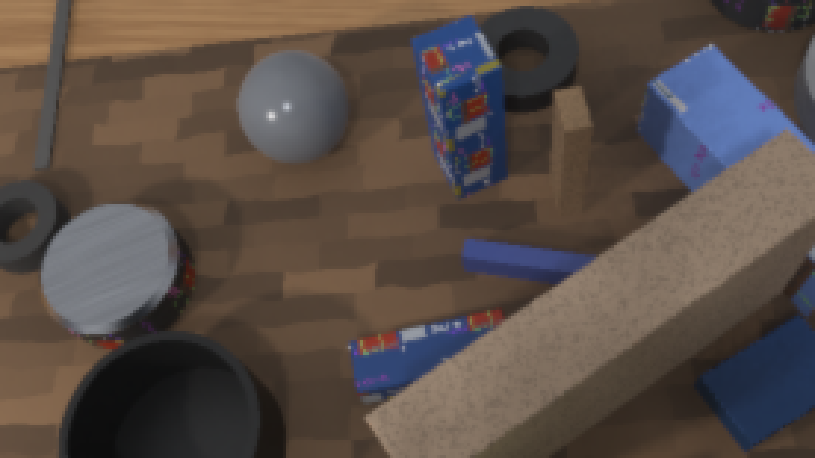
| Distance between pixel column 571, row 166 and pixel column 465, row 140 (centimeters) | 5.8 |
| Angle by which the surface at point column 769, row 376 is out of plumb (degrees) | 90 |
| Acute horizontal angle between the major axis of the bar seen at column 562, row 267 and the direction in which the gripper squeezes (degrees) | 11 |
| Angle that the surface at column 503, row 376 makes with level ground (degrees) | 0 |
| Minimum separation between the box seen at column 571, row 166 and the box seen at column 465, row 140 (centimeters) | 2.5 |
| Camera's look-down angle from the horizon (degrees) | 62 |
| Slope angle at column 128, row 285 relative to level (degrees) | 0 |
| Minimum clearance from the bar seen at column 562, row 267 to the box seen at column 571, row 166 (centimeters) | 3.0 |
